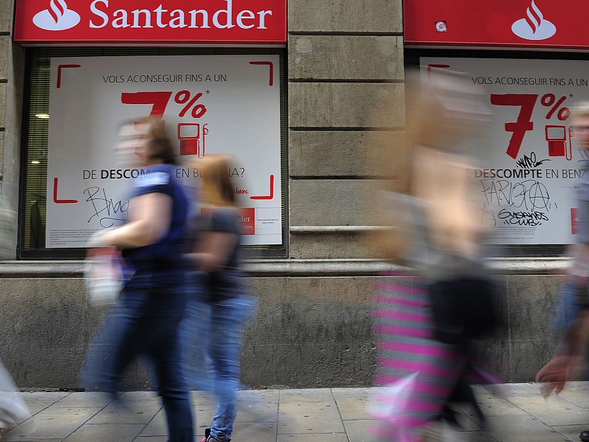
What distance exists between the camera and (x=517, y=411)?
4.63 meters

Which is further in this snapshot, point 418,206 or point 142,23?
point 142,23

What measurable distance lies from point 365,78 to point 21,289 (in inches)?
160

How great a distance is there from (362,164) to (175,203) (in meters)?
3.24

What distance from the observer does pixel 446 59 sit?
6250 mm

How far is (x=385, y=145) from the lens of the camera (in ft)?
18.8

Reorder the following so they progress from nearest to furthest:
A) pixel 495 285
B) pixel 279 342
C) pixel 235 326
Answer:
pixel 495 285 < pixel 235 326 < pixel 279 342

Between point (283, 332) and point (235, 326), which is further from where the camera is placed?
point (283, 332)

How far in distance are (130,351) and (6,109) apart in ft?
13.6

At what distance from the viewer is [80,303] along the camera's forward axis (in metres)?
5.47

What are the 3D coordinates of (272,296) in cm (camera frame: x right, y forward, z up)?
(-22, 549, -74)

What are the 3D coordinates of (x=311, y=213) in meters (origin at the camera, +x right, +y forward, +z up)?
(0.17, 5.66, 0.07)

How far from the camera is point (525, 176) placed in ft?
20.4

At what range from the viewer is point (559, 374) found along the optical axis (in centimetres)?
348

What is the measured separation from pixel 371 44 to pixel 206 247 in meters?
3.38

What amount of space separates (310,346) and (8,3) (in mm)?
4713

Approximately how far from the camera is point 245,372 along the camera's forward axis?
17.8 ft

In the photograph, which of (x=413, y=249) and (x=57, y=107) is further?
(x=57, y=107)

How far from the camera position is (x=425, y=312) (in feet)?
7.26

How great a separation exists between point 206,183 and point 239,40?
9.31ft

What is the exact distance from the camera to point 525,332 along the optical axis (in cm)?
563

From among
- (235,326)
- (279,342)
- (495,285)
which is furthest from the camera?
(279,342)

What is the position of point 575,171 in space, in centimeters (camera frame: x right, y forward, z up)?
(311, 627, 55)
